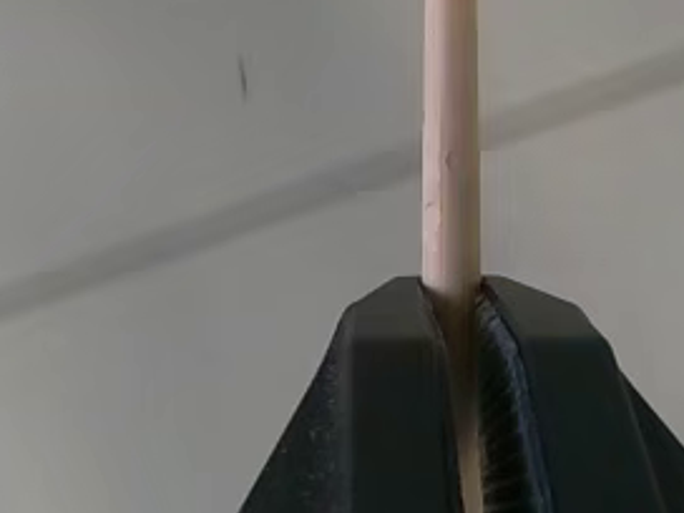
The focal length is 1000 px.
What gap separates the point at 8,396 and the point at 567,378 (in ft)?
0.38

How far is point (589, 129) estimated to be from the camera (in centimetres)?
18.5

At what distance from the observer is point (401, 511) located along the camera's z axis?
0.209 ft

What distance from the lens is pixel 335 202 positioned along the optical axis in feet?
0.58

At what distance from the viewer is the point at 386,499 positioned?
64mm

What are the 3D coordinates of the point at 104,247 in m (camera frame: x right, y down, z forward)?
(-0.041, -0.002, 0.171)

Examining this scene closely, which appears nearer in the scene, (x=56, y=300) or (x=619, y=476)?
(x=619, y=476)

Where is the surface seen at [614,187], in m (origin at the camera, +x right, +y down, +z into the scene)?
(0.051, -0.013, 0.183)

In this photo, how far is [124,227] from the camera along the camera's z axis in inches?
6.80

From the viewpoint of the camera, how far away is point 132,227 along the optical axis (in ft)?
0.57

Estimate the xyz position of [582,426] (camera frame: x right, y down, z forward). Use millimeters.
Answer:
(17, 12, 71)

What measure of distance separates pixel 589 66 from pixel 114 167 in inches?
3.56

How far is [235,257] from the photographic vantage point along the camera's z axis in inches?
6.84

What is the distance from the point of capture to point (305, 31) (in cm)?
18.3

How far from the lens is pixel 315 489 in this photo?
68mm

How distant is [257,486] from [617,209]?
0.417 ft

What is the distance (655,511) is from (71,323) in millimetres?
122

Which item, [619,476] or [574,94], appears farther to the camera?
[574,94]

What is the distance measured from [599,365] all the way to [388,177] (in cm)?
10.7

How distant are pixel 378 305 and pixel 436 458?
2.3cm
